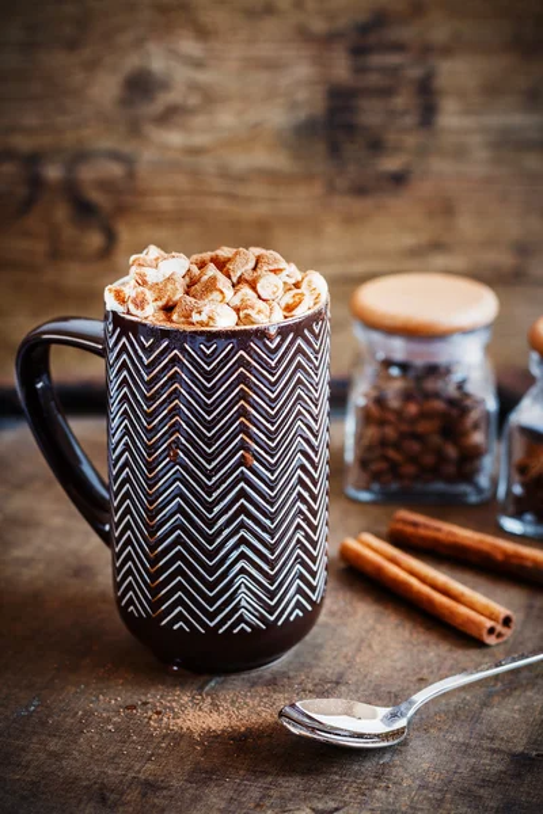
Does the gap between the lens and the glass jar at [421, 407] exceed 14 inches? (yes/no) yes
Does the gap between the lens and the wooden jar lid at [425, 304] exceed 16 inches? (yes/no) yes
Does the gap between the lens and the cinnamon stick at [428, 589] exceed 10 inches? (yes/no) yes
Does the gap between the lens and the pile of marshmallows exceed 16 inches? (yes/no) yes
